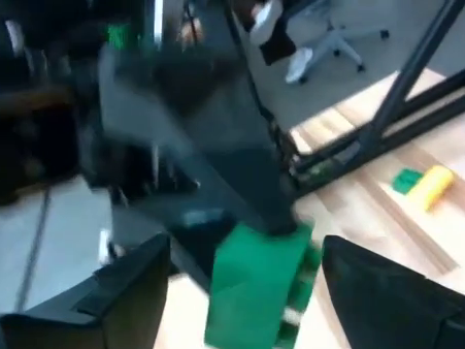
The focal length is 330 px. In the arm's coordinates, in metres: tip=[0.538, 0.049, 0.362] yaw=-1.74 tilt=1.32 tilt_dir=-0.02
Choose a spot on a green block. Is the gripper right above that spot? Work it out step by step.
Green block: at (265, 266)
Where the gripper would land: (247, 246)
Gap right in the picture ≈ 0.009 m
Gap up in the picture ≈ -0.019 m
Picture right, in the arm's axes = (cos(yaw), sin(yaw)) = (cos(-1.74), sin(-1.74)) = (-0.168, -0.986)
Picture up, in the arm's axes = (-sin(yaw), cos(yaw)) = (0.986, -0.168)
Move = gap right * picture right + gap up * picture up = 0.009 * (-0.168, -0.986) + (-0.019) * (0.986, -0.168) = (-0.020, -0.006) m
Goal = tip + move = (0.538, 0.049) + (-0.020, -0.006) = (0.518, 0.043) m
Length of the move = sqrt((-0.020)^2 + (-0.006)^2) = 0.021 m
Lined up (within 0.02 m)? 0.021 >= 0.02, so no
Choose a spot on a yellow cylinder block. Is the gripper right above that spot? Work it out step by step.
Yellow cylinder block: at (427, 191)
Where the gripper would land: (247, 246)
Gap right in the picture ≈ 0.142 m
Gap up in the picture ≈ 0.282 m
Picture right, in the arm's axes = (cos(yaw), sin(yaw)) = (cos(-1.74), sin(-1.74)) = (-0.168, -0.986)
Picture up, in the arm's axes = (-sin(yaw), cos(yaw)) = (0.986, -0.168)
Move = gap right * picture right + gap up * picture up = 0.142 * (-0.168, -0.986) + 0.282 * (0.986, -0.168) = (0.254, -0.187) m
Goal = tip + move = (0.538, 0.049) + (0.254, -0.187) = (0.792, -0.138) m
Length of the move = sqrt(0.254^2 + (-0.187)^2) = 0.315 m
Lined up (within 0.02 m)? 0.315 >= 0.02, so no
